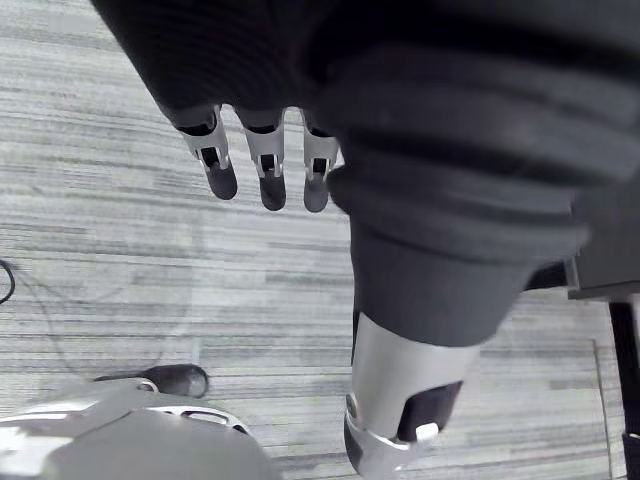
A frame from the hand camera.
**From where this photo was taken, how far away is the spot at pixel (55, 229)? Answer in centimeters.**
50.8

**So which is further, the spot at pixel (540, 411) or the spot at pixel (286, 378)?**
spot at pixel (540, 411)

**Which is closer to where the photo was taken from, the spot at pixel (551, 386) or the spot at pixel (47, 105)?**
spot at pixel (47, 105)

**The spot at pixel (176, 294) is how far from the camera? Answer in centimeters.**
53.9

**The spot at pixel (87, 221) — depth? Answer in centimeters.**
52.4

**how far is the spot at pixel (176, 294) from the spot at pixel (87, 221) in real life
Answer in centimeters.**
19.7

